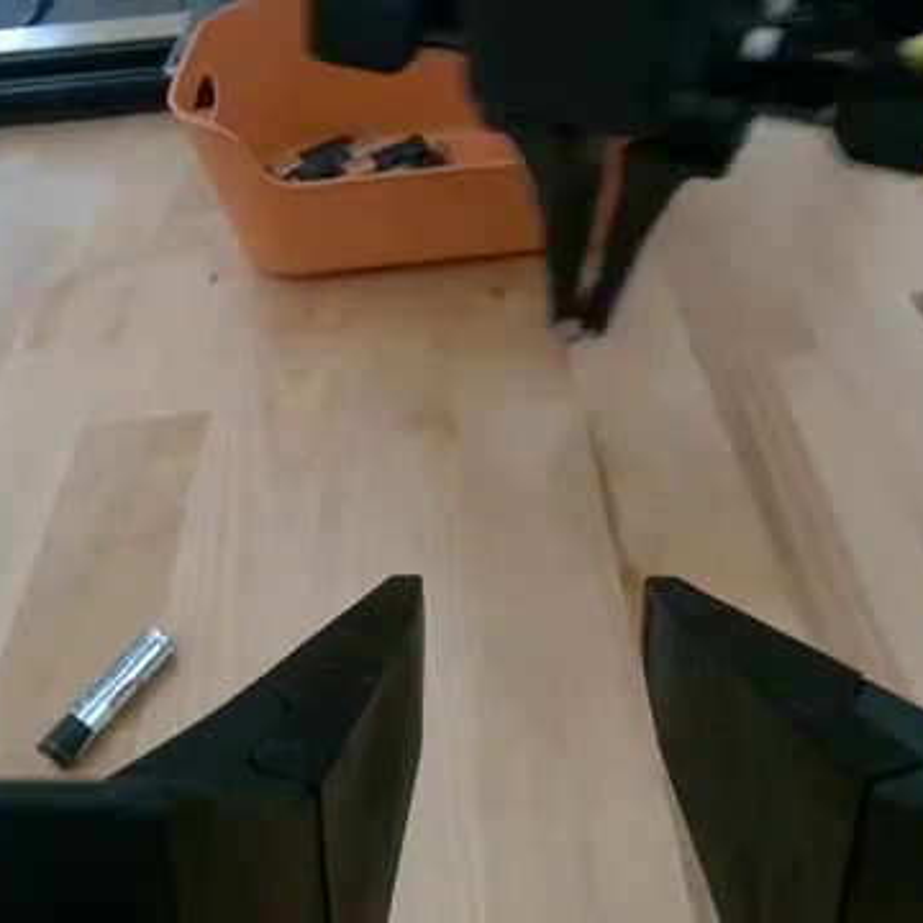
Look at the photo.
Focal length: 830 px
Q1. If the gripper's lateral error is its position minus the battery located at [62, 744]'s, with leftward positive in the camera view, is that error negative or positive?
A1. negative

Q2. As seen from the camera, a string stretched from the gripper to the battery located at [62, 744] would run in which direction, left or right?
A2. left

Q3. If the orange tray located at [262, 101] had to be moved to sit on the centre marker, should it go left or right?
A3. right

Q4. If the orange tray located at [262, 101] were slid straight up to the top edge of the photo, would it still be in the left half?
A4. yes

